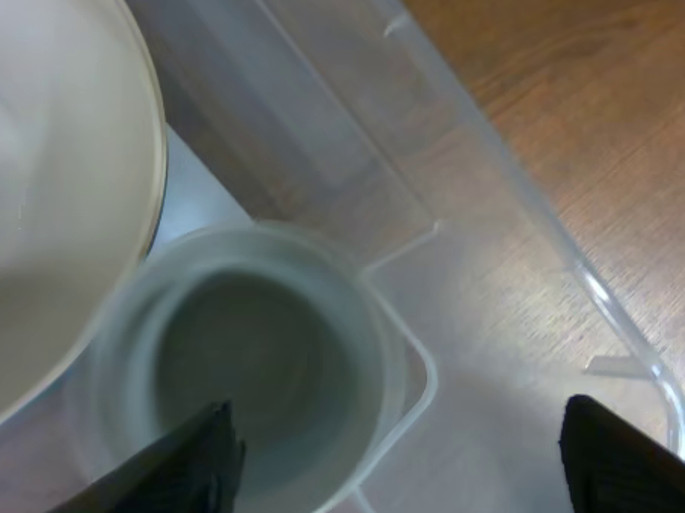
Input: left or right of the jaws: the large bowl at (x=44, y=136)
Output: Left
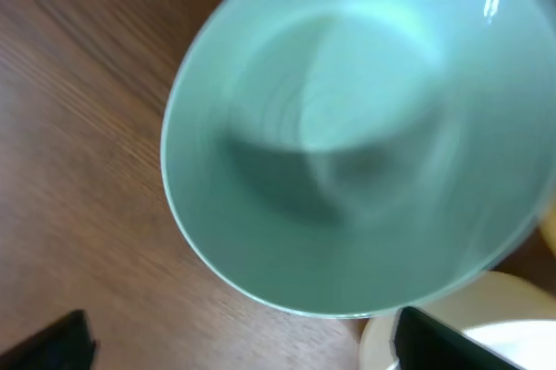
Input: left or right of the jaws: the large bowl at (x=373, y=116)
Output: Right
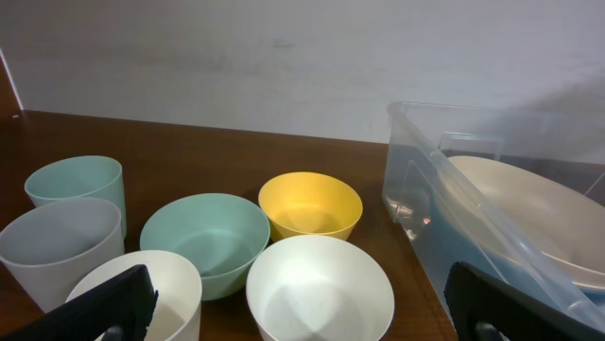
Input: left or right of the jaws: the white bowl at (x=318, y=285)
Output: Right
